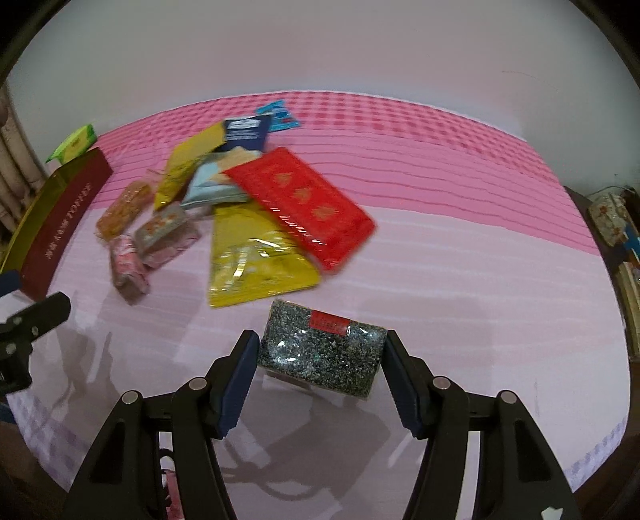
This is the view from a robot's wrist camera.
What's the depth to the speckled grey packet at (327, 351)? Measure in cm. 10.6
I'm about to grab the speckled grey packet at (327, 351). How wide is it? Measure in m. 0.033
